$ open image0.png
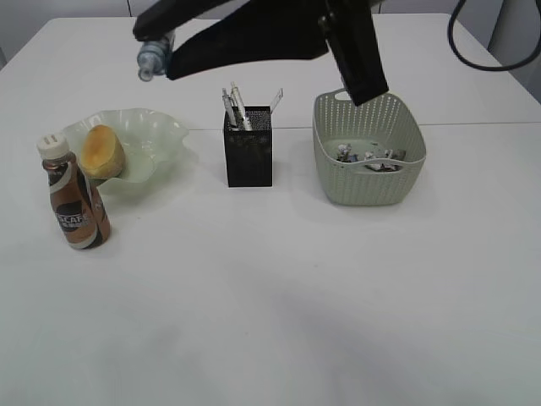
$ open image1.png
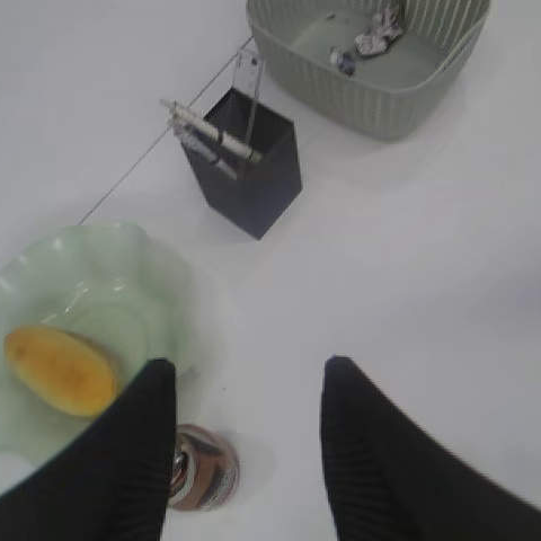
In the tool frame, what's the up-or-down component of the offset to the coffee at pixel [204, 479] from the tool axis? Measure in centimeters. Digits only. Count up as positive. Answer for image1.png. -20.2
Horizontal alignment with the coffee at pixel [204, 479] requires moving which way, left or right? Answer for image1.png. left
